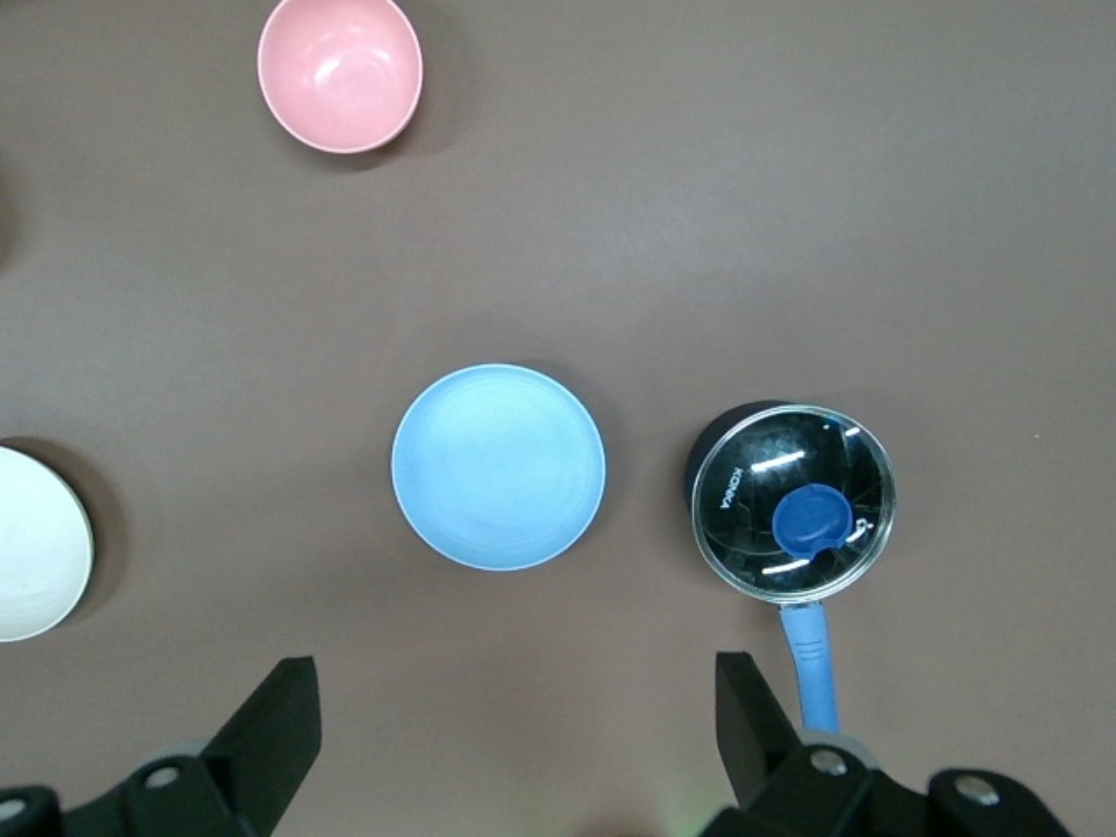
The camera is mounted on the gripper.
Question: Going by the picture, should the pink plate @ (339,61) be shifted left or right to make it less off-centre?
Answer: right

Question: To centre the pink plate @ (339,61) in view, should the wrist camera pan right or left?
Answer: left

